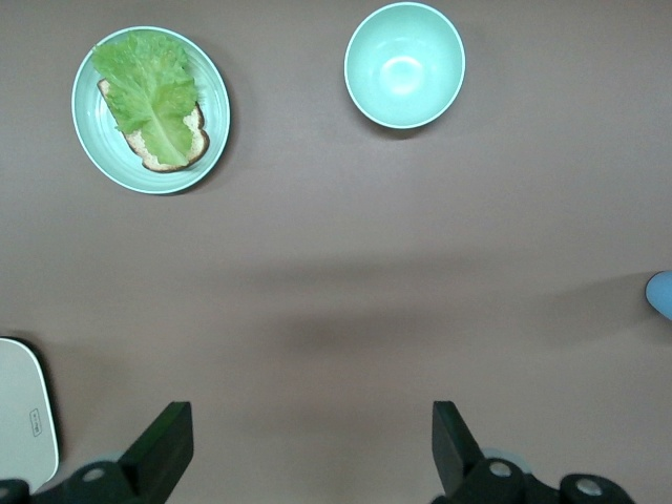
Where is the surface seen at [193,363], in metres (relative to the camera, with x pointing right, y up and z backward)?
(-0.210, -0.154, -0.584)

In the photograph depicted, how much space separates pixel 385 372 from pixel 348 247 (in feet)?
0.612

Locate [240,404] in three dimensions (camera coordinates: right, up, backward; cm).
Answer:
(-14.4, -21.7, -59.3)

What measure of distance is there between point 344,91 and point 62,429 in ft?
2.109

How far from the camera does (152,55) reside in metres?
0.483

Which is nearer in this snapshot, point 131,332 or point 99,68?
point 99,68

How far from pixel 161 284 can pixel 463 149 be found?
1.460ft

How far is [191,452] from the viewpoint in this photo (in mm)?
149

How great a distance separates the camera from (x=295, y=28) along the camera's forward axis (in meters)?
0.500

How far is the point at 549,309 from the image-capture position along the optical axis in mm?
552

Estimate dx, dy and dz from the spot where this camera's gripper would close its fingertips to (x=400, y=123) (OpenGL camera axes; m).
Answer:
(0.083, 0.220, -0.316)

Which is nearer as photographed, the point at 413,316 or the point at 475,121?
the point at 475,121

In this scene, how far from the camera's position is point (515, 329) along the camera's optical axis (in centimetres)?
55.8

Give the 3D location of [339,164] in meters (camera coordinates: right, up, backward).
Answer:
(0.000, 0.119, -0.527)

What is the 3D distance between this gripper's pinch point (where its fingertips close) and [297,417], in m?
0.465

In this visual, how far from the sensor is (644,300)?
1.789 feet

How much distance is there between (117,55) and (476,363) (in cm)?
60.8

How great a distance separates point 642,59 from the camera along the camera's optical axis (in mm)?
492

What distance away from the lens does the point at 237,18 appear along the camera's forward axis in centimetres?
50.1

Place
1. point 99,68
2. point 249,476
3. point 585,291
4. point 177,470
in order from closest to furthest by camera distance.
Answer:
point 177,470
point 99,68
point 585,291
point 249,476

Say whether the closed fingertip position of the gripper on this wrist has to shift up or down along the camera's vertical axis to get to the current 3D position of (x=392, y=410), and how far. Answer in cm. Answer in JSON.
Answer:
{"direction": "down", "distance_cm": 15.9}

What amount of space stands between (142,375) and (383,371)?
0.351 meters

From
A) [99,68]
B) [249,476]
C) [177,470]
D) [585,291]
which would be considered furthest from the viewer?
[249,476]

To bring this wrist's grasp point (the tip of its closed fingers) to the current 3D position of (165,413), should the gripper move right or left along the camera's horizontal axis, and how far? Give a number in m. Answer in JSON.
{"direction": "left", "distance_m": 0.049}

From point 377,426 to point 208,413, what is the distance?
249 mm

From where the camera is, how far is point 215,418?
598 millimetres

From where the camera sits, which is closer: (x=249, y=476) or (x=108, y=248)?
(x=108, y=248)
